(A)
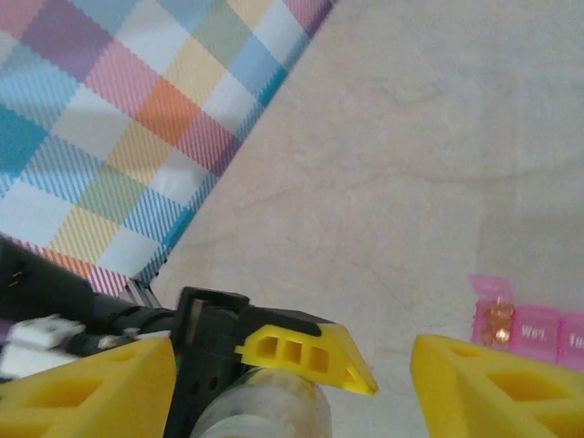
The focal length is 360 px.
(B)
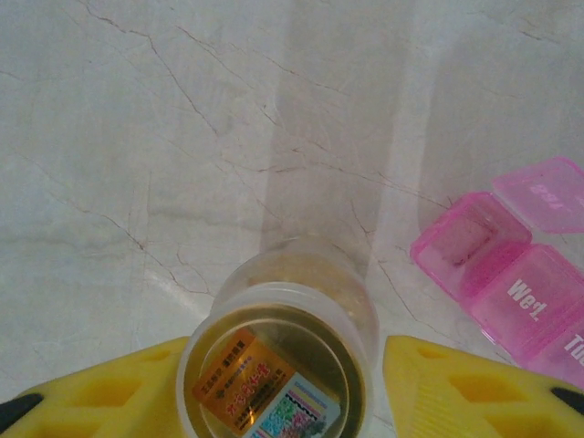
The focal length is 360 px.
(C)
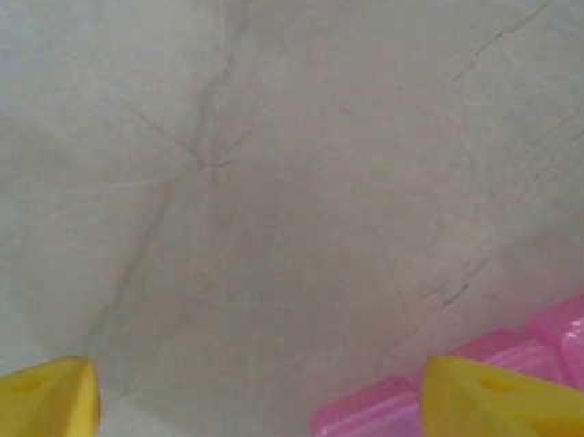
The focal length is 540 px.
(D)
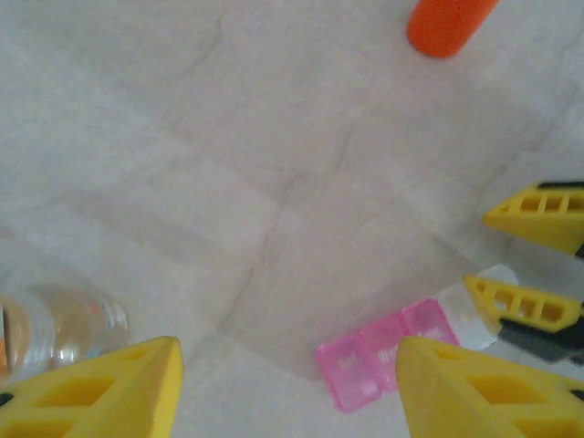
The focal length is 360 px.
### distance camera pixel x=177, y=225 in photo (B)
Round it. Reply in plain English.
Roughly 17 centimeters.

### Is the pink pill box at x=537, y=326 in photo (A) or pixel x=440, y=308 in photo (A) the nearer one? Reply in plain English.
Pretty sure it's the pink pill box at x=537, y=326 in photo (A).

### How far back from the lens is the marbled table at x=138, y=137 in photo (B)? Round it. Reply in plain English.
Its depth is about 18 centimeters.

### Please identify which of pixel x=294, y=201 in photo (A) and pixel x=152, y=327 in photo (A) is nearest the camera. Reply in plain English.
Pixel x=152, y=327 in photo (A) is closest.

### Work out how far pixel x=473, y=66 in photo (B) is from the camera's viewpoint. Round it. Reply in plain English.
Roughly 15 centimeters.

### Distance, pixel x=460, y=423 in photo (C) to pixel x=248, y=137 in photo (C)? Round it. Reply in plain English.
8 centimeters or so.

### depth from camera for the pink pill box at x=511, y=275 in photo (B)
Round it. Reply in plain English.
It's about 13 centimeters away.

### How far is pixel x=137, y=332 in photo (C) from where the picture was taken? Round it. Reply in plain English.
13 centimeters.

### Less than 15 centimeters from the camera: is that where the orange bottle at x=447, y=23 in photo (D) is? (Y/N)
N

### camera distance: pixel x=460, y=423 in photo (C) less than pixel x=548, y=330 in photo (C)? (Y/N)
Y

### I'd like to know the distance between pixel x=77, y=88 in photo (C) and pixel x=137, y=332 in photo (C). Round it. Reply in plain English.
6 centimeters or so.

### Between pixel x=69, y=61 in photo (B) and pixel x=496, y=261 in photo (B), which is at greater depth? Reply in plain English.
Looks like pixel x=69, y=61 in photo (B).

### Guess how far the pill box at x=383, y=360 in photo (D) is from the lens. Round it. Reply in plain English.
Close to 21 centimeters.

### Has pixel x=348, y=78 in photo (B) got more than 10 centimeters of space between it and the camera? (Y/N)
Y

